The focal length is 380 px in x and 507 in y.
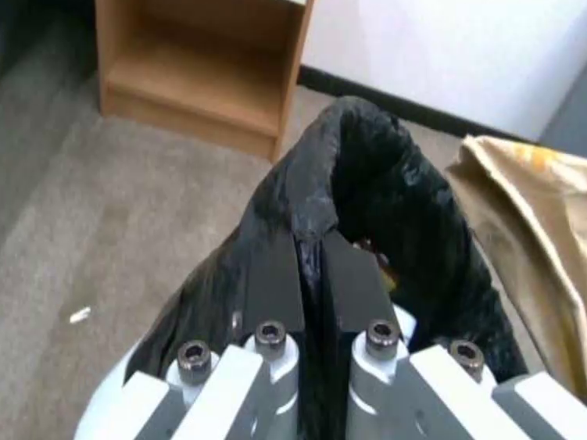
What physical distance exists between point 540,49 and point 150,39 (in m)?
1.046

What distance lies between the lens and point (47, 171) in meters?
0.686

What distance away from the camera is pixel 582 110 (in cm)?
110.0

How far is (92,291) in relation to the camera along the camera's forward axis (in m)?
0.576

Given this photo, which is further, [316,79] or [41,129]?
[316,79]

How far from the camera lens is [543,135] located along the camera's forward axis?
1.228 metres

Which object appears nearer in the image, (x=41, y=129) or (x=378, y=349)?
(x=378, y=349)

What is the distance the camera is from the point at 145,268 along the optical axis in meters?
0.627

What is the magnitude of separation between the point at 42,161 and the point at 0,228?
141 mm

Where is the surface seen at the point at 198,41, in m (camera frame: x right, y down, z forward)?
(-0.244, -0.344, 0.991)

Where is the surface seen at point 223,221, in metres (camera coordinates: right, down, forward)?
(-0.137, 0.003, 0.741)

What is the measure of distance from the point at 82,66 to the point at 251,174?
1.526 feet

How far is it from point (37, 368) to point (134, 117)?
0.475 metres

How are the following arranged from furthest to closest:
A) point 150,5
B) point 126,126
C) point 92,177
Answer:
point 150,5
point 126,126
point 92,177

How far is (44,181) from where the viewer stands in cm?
67.0

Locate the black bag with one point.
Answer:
(370, 189)

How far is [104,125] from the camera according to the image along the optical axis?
2.633 feet

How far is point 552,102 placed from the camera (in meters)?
1.188
